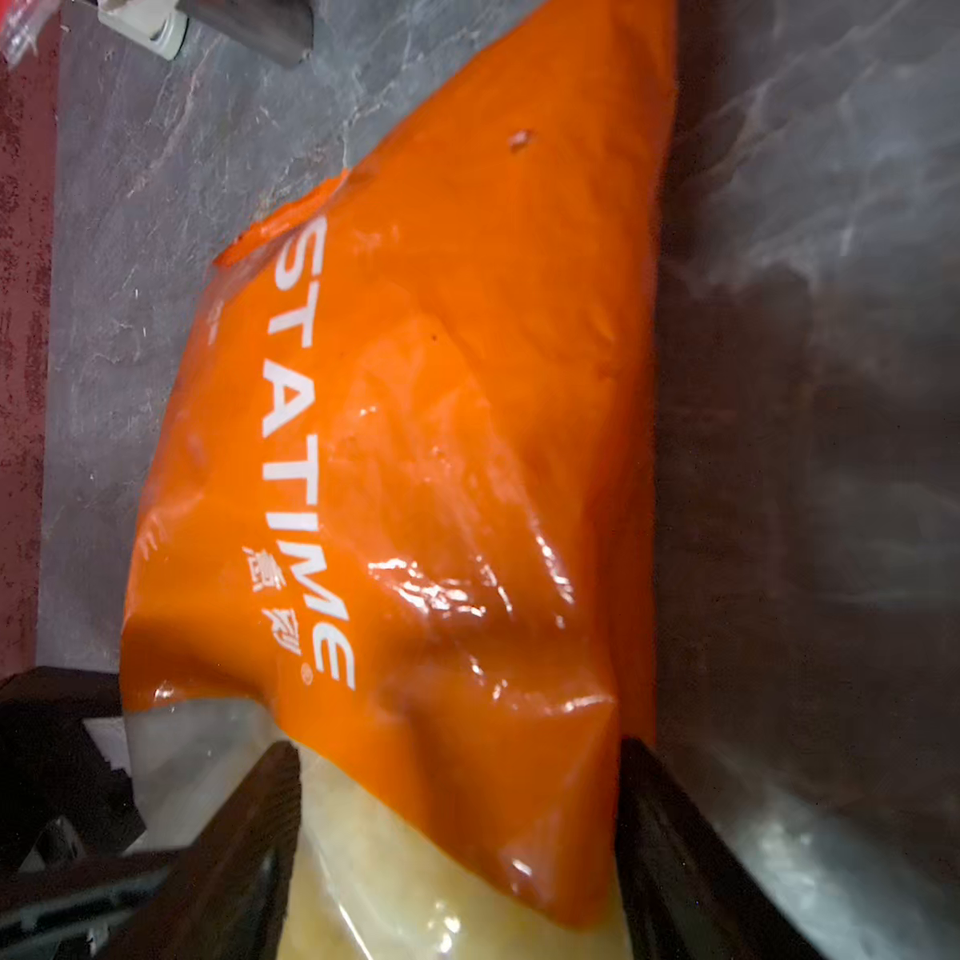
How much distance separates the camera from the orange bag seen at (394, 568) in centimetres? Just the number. 9.9
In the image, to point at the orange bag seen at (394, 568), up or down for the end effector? up
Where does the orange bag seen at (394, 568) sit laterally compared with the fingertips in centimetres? left by 0.8
